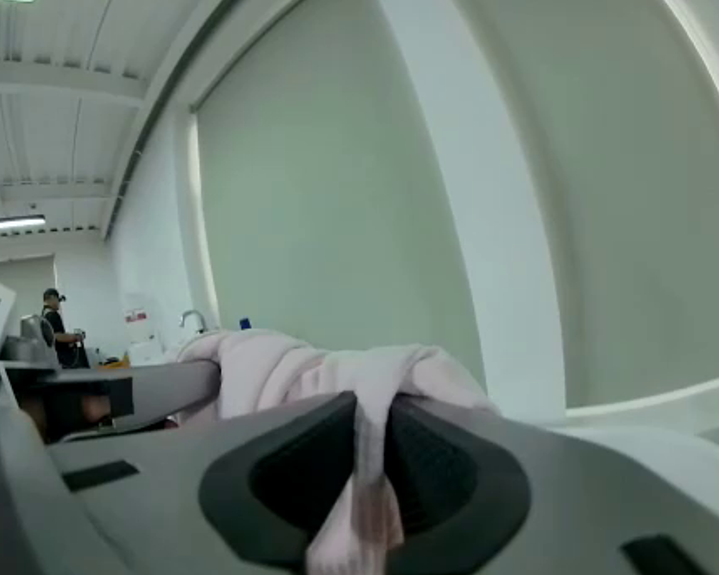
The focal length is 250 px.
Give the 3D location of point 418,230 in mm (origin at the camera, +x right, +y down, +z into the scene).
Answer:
(196, -189, 812)

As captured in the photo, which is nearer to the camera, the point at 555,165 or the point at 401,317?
the point at 555,165

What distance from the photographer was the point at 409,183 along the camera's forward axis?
0.80 meters

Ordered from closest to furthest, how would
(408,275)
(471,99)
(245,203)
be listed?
(471,99), (408,275), (245,203)

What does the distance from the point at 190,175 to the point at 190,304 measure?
35.58 inches

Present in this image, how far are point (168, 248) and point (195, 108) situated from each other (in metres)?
1.11

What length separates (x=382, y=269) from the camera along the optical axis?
90.5 cm

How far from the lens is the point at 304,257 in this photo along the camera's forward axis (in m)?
1.10

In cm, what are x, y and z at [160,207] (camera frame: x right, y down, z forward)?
(-157.6, -60.2, 163.8)

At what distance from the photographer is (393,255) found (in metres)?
0.88

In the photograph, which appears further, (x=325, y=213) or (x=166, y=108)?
(x=166, y=108)

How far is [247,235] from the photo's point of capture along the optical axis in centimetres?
130.2

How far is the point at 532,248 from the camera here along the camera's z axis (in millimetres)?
515

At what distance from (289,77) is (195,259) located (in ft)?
4.07

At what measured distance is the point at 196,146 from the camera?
1.54m

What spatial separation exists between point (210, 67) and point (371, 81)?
1.29 metres

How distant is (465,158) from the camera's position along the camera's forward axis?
0.56 meters

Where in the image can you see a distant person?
(52,310)
